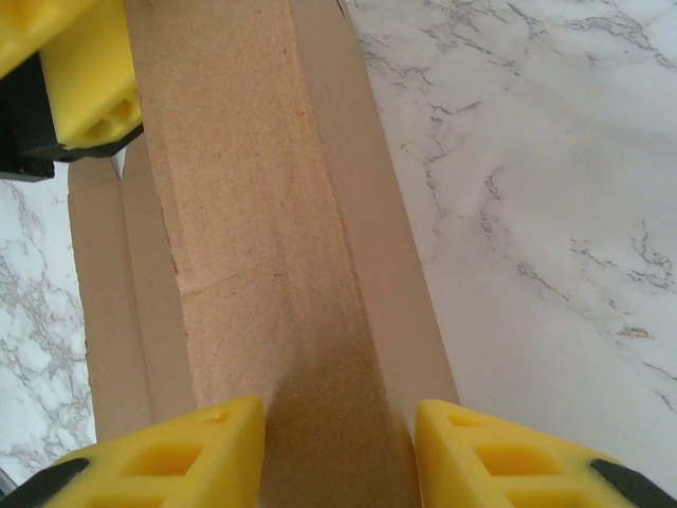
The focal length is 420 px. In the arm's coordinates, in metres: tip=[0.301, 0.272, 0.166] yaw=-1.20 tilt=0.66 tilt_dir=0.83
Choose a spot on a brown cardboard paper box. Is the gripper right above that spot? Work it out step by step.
Brown cardboard paper box: pixel (248, 264)
Spot straight below the gripper: (340, 418)
Offset right in the picture ~ -0.021 m
Offset up in the picture ~ 0.034 m
Picture right, in the arm's axes = (cos(yaw), sin(yaw)) = (cos(-1.20), sin(-1.20)) = (0.362, -0.932)
Picture up, in the arm's axes = (-sin(yaw), cos(yaw)) = (0.932, 0.362)
Move = offset right * picture right + offset up * picture up = -0.021 * (0.362, -0.932) + 0.034 * (0.932, 0.362) = (0.024, 0.032) m
New position = tip + move = (0.301, 0.272) + (0.024, 0.032) = (0.325, 0.304) m
Length of the move = sqrt(0.024**2 + 0.032**2) = 0.040 m
Lined up (within 0.02 m)? 0.040 >= 0.02, so no
